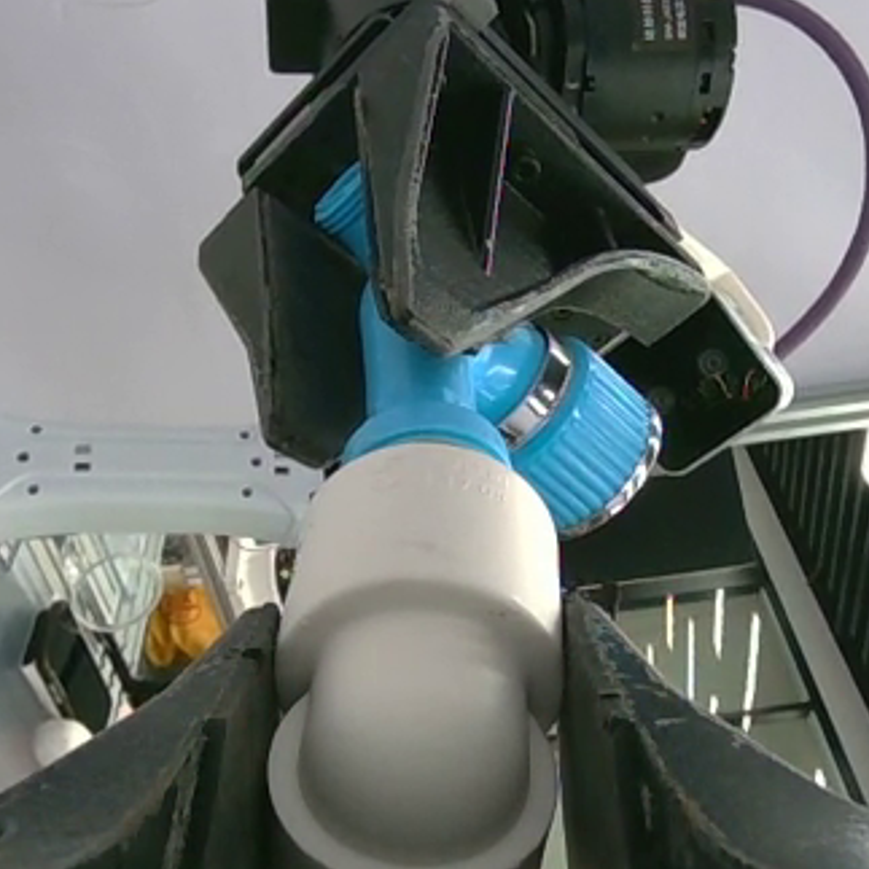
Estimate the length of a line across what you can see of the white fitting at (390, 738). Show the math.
Physical size ~ 3.1 cm
Edges: (279, 733), (548, 746)
Size in pixels = sqrt((548 - 279)**2 + (746 - 733)**2) = 269 px
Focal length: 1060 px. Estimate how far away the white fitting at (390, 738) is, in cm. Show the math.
Depth = focal length * physical size / size in pixels = 1060 * 3.1 / 269 = 12.2 cm
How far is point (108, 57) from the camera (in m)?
0.720
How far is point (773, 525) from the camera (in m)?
4.951
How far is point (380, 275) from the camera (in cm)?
17.0
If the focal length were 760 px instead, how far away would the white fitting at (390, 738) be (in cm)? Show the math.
Depth = focal length * physical size / size in pixels = 760 * 3.1 / 269 = 8.8 cm
